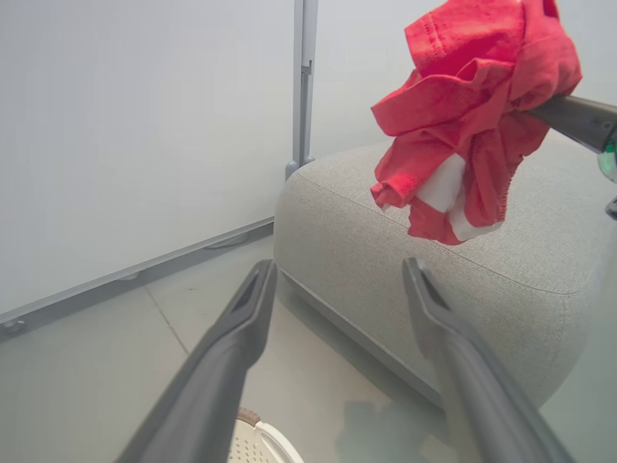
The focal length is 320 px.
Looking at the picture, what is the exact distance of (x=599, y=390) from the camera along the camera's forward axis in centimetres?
55.1

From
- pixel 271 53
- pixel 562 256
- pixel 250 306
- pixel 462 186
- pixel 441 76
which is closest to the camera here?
pixel 250 306

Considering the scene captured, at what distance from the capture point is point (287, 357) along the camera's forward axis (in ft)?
2.083

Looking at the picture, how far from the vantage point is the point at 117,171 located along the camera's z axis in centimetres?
67.1

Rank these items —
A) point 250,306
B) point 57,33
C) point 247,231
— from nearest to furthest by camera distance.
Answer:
point 250,306
point 57,33
point 247,231

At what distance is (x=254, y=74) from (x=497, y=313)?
28.46 inches

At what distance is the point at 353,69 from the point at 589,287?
2.829 ft

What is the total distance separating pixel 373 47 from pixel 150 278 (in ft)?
3.041

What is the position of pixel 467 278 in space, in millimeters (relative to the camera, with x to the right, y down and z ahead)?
(204, 60, 378)

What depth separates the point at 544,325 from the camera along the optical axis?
32.7cm

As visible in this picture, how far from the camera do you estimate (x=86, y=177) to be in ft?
2.101

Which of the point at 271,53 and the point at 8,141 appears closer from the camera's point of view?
the point at 8,141

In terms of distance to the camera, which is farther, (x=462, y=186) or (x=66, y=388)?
(x=66, y=388)

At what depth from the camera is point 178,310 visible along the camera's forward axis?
29.17 inches

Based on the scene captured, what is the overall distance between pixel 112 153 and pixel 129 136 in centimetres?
4.5

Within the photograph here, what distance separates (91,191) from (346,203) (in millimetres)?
505

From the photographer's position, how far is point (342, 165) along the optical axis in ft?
1.992

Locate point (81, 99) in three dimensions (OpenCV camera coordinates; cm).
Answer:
(-39.1, -22.8, 58.4)

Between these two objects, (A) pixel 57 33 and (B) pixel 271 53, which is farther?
(B) pixel 271 53

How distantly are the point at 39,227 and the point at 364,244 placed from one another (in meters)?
0.602

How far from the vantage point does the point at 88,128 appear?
60.9cm

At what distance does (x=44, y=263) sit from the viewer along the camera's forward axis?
65.2cm

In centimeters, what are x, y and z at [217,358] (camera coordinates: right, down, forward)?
(-2.0, 2.9, 7.2)
